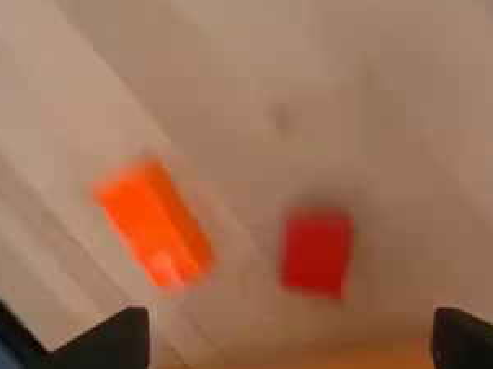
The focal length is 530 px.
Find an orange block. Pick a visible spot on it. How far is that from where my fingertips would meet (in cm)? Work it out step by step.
Where the fingertips would meet: pixel (299, 325), depth: about 10.9 cm
Orange block: pixel (139, 198), depth: about 26.1 cm
Forward = object depth - fingertip depth = 26.1 - 10.9 = 15.2 cm
Right of the fingertips: about -6.4 cm
Down from the fingertips: about -3.7 cm
Distance = sqrt(forward^2 + right^2 + down^2) = sqrt(15.2^2 + (-6.4)^2 + (-3.7)^2) = 16.9 cm
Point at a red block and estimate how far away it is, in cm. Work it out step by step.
Pixel: (317, 253)
Edge pixels: (313, 292), (321, 211)
Span in the image = sqrt((321 - 313)^2 + (292 - 211)^2) = 81 px
True span: about 3.9 cm
Distance = focal length * true span / span in the image = 530 * 3.9 / 81 = 25.5 cm
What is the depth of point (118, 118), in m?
0.265
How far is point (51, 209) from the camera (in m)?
0.306
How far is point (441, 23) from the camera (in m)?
0.200
